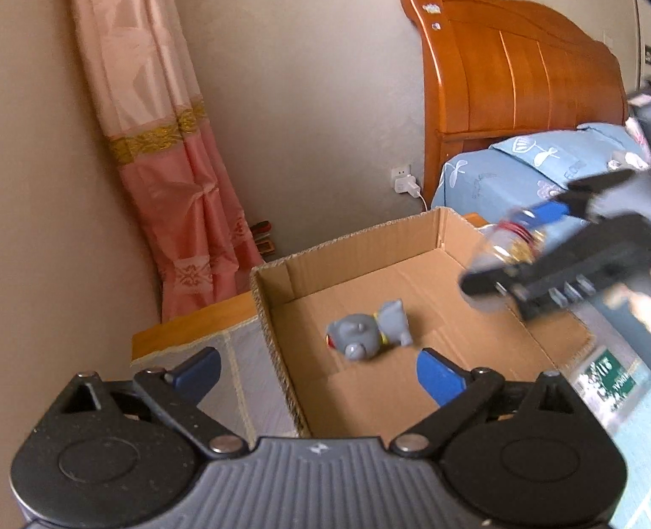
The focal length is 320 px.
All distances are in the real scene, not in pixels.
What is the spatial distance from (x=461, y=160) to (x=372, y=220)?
0.437 metres

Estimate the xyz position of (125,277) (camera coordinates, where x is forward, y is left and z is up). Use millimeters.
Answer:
(511, 376, -21)

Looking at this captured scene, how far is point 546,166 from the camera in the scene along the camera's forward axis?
0.756 meters

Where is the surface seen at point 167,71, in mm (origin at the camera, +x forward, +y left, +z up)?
(435, 279, 349)

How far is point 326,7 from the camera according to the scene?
2.324 feet

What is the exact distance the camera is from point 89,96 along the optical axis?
0.432m

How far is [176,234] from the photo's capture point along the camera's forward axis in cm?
64.4

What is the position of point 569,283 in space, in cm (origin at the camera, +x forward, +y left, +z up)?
(12.0, -11.9, -0.8)

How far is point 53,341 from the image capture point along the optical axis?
0.245 m

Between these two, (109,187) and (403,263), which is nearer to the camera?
(403,263)

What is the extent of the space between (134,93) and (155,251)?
0.380 m

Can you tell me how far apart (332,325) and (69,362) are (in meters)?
0.306

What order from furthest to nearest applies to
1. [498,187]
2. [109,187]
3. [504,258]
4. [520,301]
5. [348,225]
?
[348,225] → [498,187] → [109,187] → [504,258] → [520,301]

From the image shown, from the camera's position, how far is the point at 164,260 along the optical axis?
680mm

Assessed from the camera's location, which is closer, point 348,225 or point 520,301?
point 520,301

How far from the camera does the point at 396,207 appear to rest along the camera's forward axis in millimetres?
1211

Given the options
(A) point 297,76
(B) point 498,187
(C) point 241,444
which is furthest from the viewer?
(A) point 297,76

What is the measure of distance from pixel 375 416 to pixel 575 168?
0.944 m

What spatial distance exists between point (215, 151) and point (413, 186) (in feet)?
2.362

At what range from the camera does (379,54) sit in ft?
2.762

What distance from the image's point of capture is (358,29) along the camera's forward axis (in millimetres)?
775

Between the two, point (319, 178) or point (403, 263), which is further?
point (319, 178)

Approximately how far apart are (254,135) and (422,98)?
59.7cm
